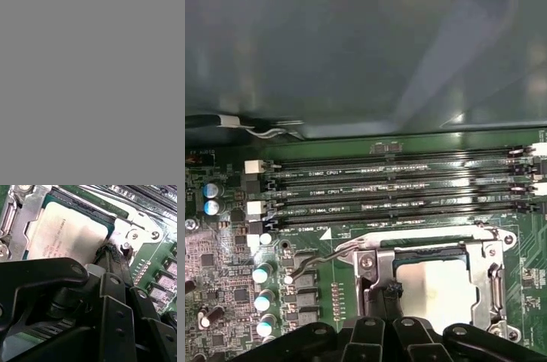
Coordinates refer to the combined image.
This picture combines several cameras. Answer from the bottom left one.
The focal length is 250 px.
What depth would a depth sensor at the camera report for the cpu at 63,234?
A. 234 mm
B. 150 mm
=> B
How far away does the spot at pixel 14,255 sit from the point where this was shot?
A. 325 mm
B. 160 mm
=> B
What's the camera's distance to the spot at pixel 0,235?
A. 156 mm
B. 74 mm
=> A
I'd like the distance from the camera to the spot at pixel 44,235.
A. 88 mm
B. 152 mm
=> B
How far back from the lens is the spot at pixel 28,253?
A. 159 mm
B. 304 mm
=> A
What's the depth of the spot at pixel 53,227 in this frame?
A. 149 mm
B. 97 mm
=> A
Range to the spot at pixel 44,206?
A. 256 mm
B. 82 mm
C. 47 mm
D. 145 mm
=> D
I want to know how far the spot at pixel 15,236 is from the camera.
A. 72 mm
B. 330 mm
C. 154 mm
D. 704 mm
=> C
